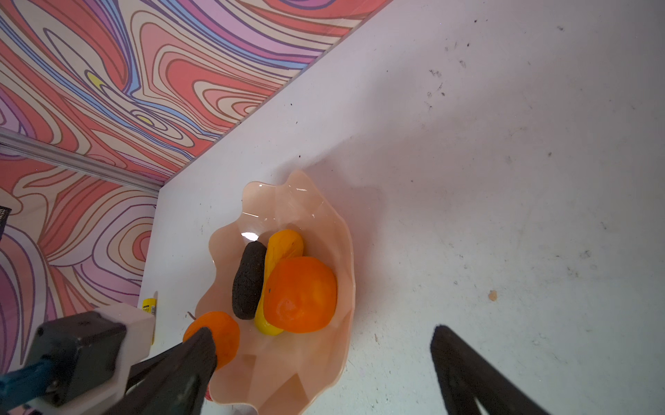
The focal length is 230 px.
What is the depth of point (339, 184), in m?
0.311
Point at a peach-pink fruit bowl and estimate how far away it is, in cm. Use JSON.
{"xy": [285, 368], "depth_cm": 25.9}
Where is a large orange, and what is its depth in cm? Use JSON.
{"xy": [301, 286], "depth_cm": 21.8}
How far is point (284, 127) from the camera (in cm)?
42.2
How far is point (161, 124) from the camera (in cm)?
57.6
